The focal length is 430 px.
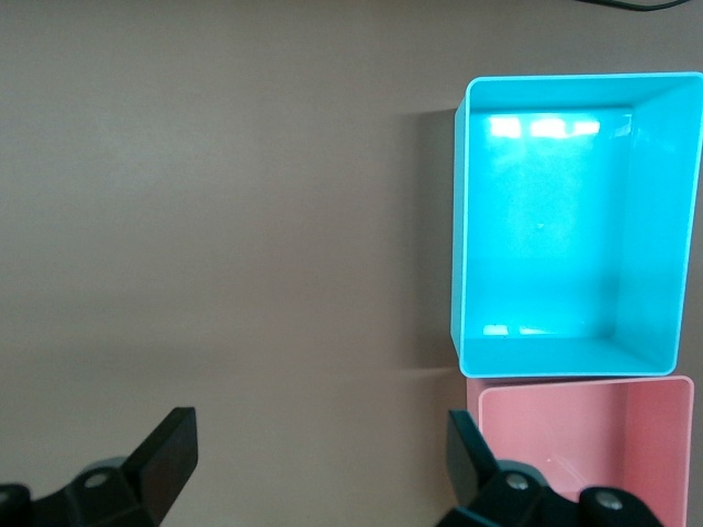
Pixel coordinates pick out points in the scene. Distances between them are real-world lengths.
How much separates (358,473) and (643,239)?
482mm

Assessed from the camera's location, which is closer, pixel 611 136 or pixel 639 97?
pixel 639 97

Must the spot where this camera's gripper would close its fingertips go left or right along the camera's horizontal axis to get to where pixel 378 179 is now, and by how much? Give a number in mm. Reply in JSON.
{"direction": "right", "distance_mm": 41}

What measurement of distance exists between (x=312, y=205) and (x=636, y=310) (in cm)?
42.2

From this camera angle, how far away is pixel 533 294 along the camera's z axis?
0.560 meters

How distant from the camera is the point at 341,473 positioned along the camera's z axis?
0.601 metres

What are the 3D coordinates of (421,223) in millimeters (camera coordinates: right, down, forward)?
(85, -53, 540)

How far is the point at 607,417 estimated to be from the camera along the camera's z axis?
1.905 ft

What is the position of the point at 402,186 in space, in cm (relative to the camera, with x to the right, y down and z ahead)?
(6.0, -9.9, 53.2)

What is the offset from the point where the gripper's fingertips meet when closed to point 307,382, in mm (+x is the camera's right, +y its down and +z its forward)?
(-54, 100, 415)

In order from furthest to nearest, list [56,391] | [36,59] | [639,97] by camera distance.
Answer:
[56,391] → [36,59] → [639,97]

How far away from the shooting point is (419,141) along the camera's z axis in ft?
1.714

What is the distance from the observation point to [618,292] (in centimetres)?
55.5

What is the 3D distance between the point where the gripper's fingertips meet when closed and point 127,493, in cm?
7.5

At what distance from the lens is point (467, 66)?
0.507 meters

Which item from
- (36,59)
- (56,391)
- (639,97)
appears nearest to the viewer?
(639,97)

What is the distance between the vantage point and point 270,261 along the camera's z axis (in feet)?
1.806

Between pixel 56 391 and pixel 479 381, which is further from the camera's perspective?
pixel 56 391

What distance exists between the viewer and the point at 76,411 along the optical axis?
59.0cm

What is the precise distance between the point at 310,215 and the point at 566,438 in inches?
18.39

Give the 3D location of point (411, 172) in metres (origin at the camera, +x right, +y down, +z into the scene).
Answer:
(0.071, -0.115, 0.529)

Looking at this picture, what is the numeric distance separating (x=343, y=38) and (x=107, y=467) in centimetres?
51.2

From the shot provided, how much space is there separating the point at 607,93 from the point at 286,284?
0.440 m

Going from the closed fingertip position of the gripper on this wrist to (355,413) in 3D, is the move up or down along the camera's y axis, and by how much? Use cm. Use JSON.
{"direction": "down", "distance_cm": 14.5}

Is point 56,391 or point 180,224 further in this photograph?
point 56,391

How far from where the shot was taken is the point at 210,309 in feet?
1.845

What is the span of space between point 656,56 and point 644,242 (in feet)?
0.726
